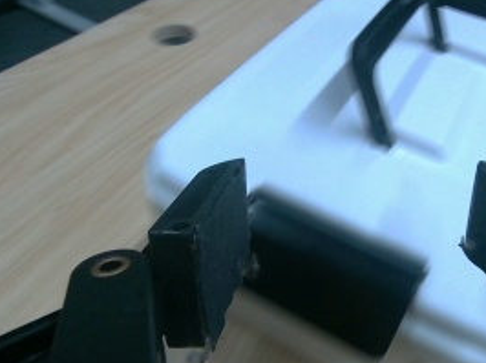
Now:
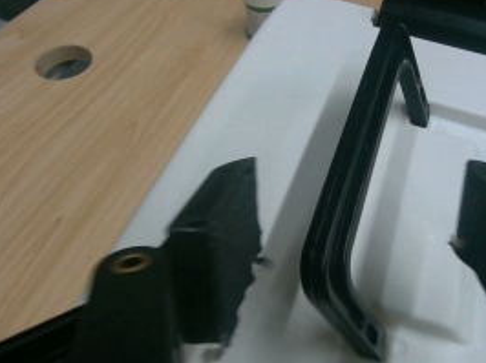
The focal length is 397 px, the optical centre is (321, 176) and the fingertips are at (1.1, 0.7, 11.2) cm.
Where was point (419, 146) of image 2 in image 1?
[431, 65]
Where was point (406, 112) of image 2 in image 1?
[431, 43]
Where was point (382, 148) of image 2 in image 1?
[405, 61]
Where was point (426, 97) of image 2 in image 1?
[448, 37]
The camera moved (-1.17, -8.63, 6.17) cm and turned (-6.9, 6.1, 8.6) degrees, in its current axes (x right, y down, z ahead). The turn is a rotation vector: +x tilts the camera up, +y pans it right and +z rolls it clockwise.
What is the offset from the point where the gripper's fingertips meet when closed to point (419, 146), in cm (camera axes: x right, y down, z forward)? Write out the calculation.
Match in image 1: (431, 65)
Lens distortion: small
With the camera's turn undone = (431, 65) rotated by (6.9, -6.1, -8.6) degrees = (369, 2)
Parallax in y = 2 - 146 = -144 px
Pixels from centre = 2 - 176 = -174 px
Depth = (focal length * move down - pixels from centre * move ahead) / parallax = (397 * (-8.63) - (-174) * 6.17) / (-144) = (-3426.11 - (-1073.58)) / (-144) = -2352.53 / (-144) = 16.3 cm
Right of the camera = (x - centre x) * depth / focal length = (419 - 321) * 16.3 / 397 = 4.0 cm
Down from the camera = (y - centre y) * depth / focal length = (146 - 176) * 16.3 / 397 = -1.2 cm
Offset = (right, down, depth) - fingertips = (4.0, -1.2, 16.3) - (1.1, 0.7, 11.2) = (2.9, -1.9, 5.1) cm
If I closed now, would that point be between the fingertips? no
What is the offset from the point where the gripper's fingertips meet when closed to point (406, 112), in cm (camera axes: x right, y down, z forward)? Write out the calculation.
Match in image 1: (431, 43)
Lens distortion: small
With the camera's turn undone = (431, 43) rotated by (6.9, -6.1, -8.6) degrees = (366, -22)
Parallax in y = -22 - 112 = -134 px
Pixels from centre = -22 - 176 = -198 px
Depth = (focal length * move down - pixels from centre * move ahead) / parallax = (397 * (-8.63) - (-198) * 6.17) / (-134) = (-3426.11 - (-1221.66)) / (-134) = -2204.45 / (-134) = 16.5 cm
Right of the camera = (x - centre x) * depth / focal length = (406 - 321) * 16.5 / 397 = 3.5 cm
Down from the camera = (y - centre y) * depth / focal length = (112 - 176) * 16.5 / 397 = -2.7 cm
Offset = (right, down, depth) - fingertips = (3.5, -2.7, 16.5) - (1.1, 0.7, 11.2) = (2.4, -3.4, 5.3) cm
If I closed now, would that point be between the fingertips? no
